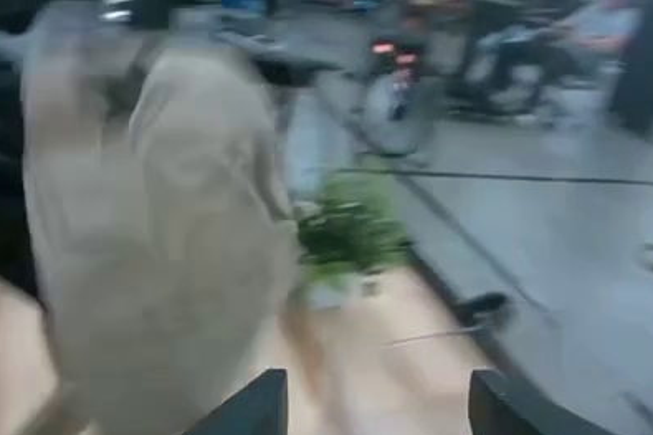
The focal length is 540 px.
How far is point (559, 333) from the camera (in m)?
2.314
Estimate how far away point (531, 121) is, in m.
4.617
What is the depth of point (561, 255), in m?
2.954
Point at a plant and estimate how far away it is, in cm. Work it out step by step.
Pixel: (352, 235)
Edge pixels: (334, 174), (361, 273)
Apparent span = √((361 − 334)² + (273 − 174)²) = 103 px
True span ≈ 11.8 cm
Distance from the camera = focal length × true span ÷ apparent span = 540 × 11.8 ÷ 103 = 61.9 cm
